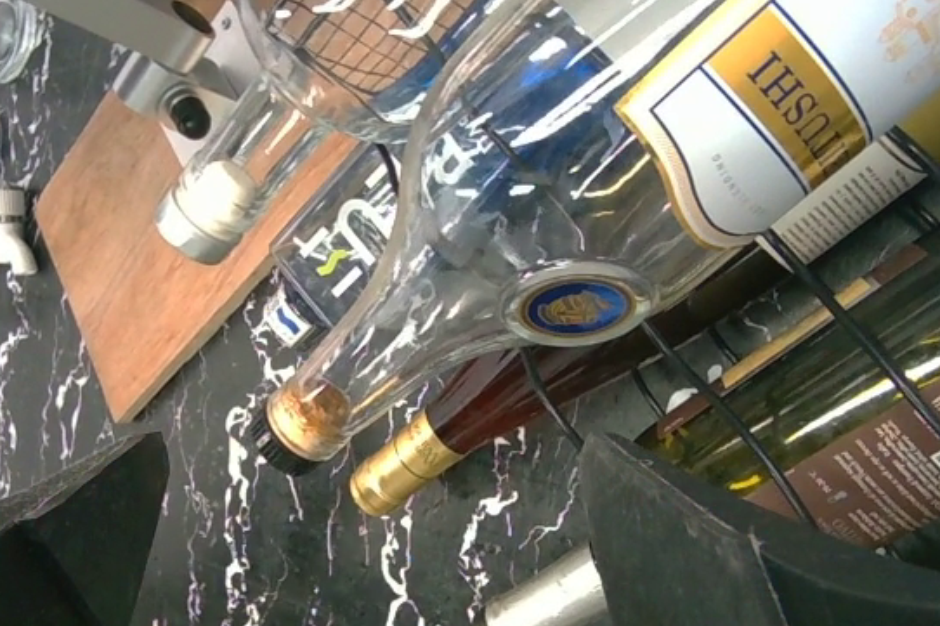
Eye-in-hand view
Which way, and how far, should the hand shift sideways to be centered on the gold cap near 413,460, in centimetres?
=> 1.9 centimetres right, more or less.
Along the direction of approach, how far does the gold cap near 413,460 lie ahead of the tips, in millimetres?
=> 107 millimetres.
